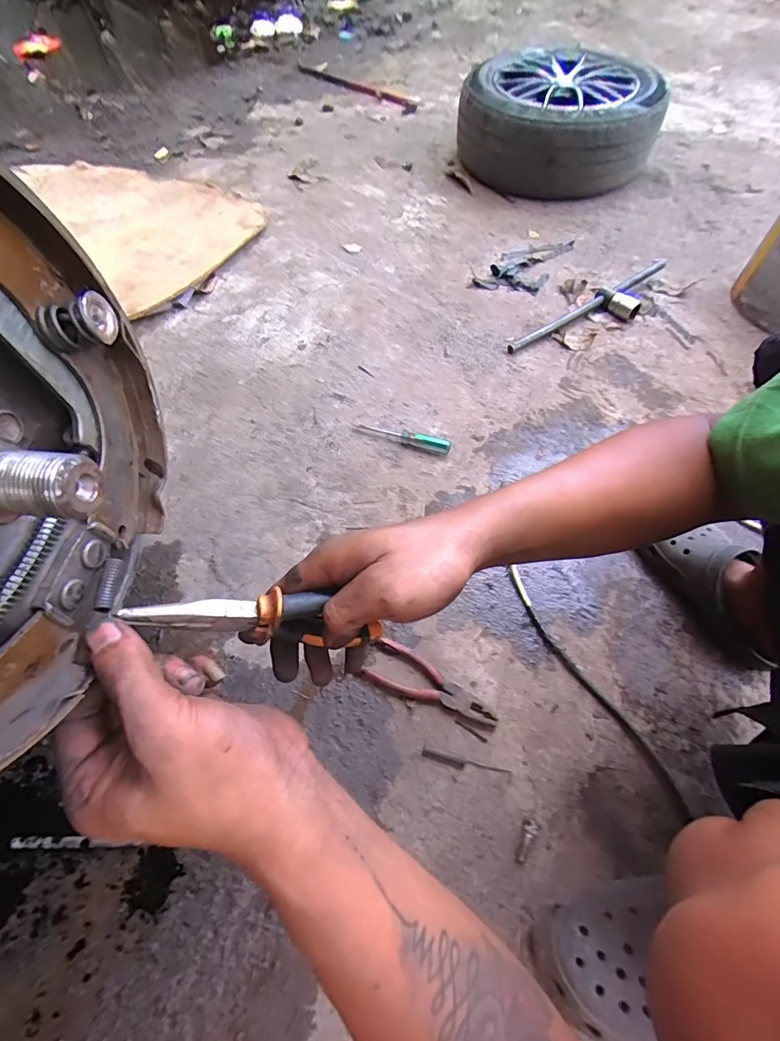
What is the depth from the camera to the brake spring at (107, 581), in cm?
20.8
